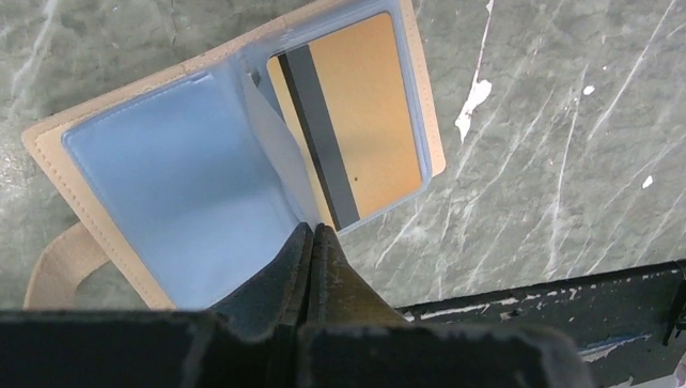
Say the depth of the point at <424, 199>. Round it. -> About 0.25 metres
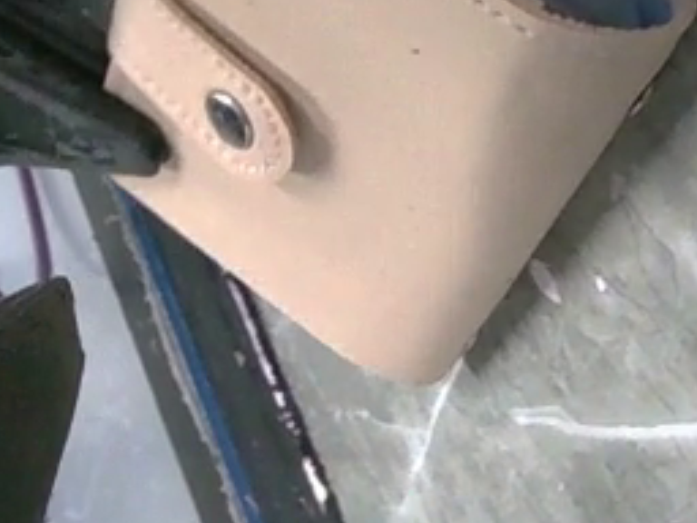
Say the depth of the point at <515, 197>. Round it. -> About 0.16 metres
